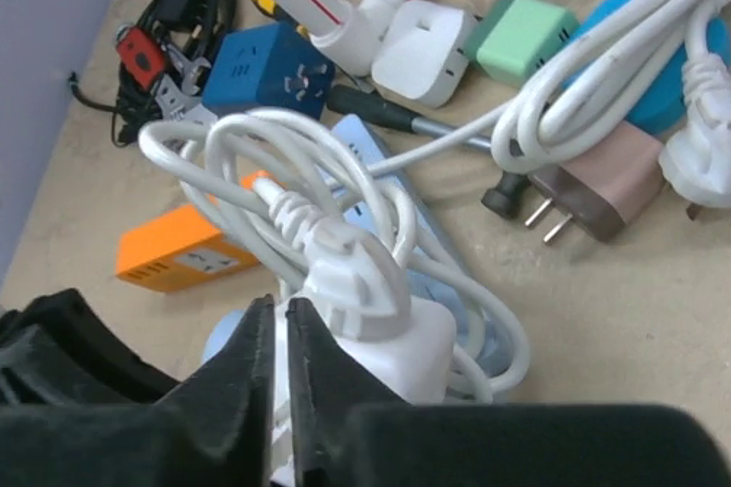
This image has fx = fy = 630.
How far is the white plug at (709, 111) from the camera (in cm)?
23.6
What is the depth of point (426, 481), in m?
0.032
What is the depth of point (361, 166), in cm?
21.7
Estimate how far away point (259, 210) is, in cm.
21.7
